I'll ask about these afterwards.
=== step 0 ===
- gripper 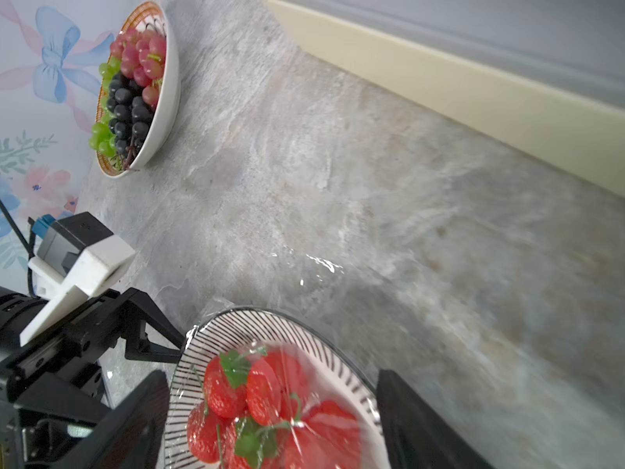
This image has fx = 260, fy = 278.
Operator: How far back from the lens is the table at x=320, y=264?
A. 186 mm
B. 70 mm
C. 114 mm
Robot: A
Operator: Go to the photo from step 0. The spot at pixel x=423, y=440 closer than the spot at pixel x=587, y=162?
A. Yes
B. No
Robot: A
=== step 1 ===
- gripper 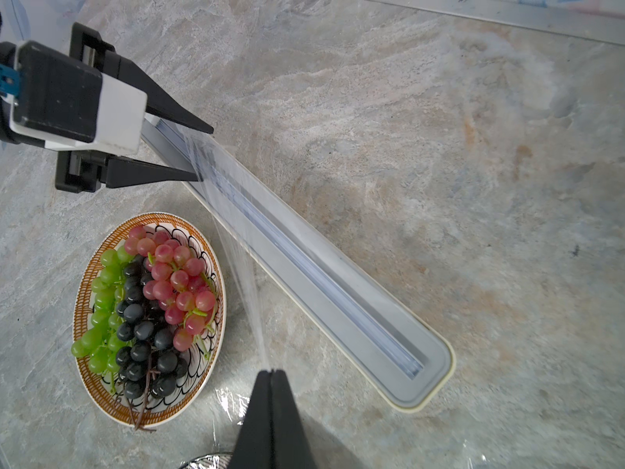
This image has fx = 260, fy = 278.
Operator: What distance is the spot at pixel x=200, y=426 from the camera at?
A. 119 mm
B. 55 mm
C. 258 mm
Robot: C
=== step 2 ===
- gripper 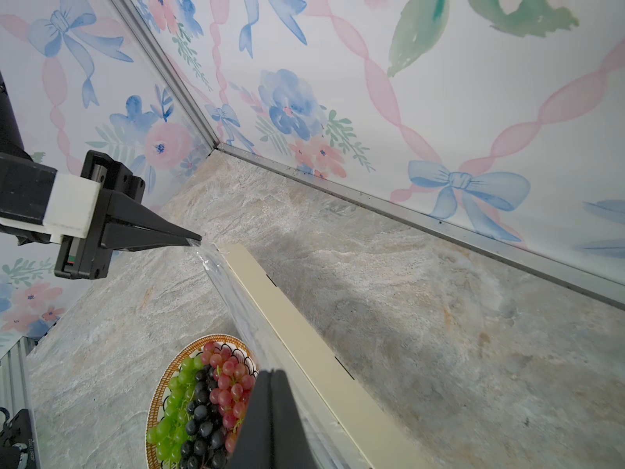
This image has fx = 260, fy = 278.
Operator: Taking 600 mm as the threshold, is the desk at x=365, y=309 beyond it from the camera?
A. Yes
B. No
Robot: B
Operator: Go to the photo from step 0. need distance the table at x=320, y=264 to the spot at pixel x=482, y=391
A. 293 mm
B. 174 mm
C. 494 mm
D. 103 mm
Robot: D
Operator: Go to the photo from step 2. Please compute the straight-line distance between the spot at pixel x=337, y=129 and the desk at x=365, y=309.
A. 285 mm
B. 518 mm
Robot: A
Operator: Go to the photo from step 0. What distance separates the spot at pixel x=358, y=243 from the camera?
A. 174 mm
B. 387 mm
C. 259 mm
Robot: A
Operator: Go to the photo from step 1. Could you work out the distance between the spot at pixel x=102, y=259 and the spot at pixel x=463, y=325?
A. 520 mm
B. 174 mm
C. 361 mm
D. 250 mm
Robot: C
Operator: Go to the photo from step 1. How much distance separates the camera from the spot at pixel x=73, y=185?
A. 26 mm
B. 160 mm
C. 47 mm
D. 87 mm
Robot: B
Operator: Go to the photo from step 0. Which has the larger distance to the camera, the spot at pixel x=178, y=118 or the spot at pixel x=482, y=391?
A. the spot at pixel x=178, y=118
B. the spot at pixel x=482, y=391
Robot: A
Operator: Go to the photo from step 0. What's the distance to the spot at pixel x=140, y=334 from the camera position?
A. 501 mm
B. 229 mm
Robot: B
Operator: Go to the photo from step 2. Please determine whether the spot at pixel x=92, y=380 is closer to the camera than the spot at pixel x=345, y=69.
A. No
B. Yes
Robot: A
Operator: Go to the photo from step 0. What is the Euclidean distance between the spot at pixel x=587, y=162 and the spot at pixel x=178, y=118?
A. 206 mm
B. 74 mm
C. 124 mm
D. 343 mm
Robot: D
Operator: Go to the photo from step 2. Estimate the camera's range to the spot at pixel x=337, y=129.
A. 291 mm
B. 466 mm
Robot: B
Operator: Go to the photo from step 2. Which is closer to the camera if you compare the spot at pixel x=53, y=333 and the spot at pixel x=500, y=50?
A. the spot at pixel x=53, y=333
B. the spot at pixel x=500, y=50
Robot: B
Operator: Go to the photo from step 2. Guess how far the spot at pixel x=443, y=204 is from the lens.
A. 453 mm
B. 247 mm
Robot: A
